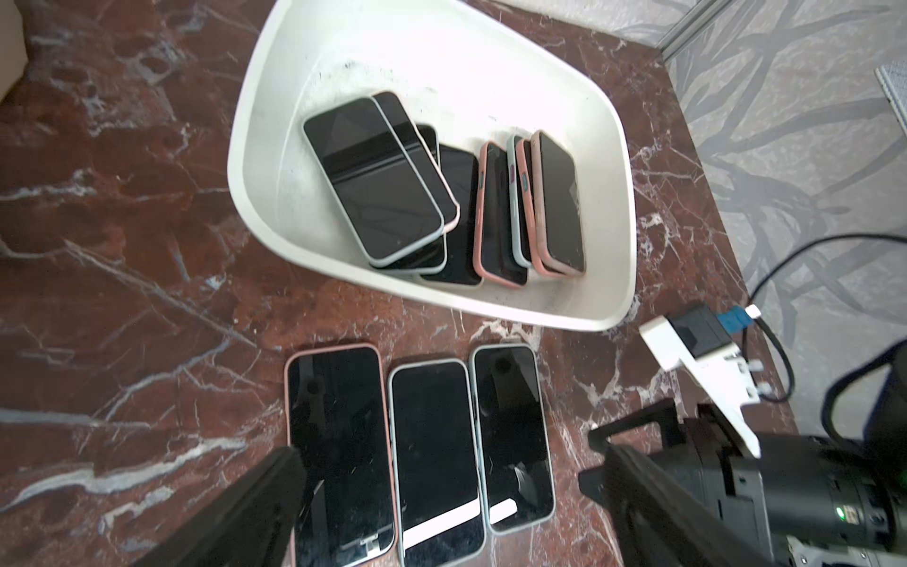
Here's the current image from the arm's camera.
> How far is the fingertip position from the pink-cased phone at (360,345), in cm? A rough figure will do.
Approx. 19 centimeters
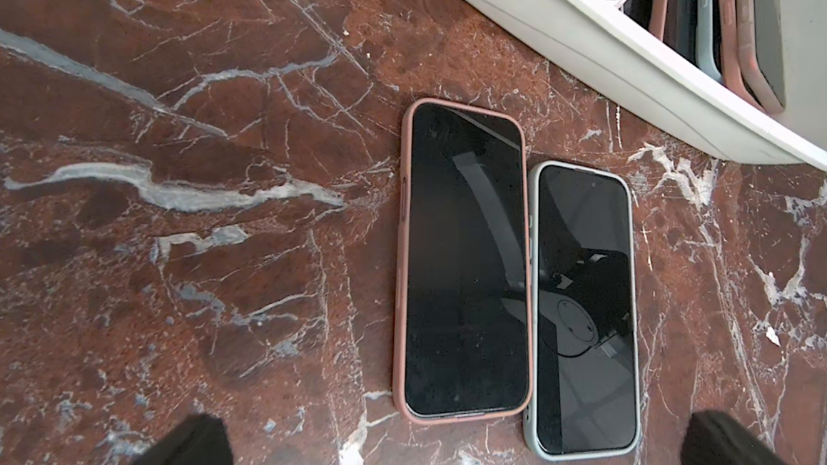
> How far is the fingertip position from the pink-cased phone at (407,122), in cm? A rough figure will do.
Approx. 17 centimeters
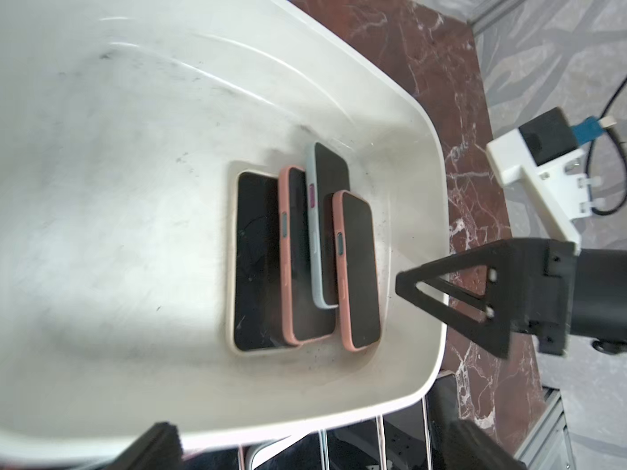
> How far is the fingertip position from the phone at (353,217), in cm? A rough figure will do.
Approx. 24 centimeters
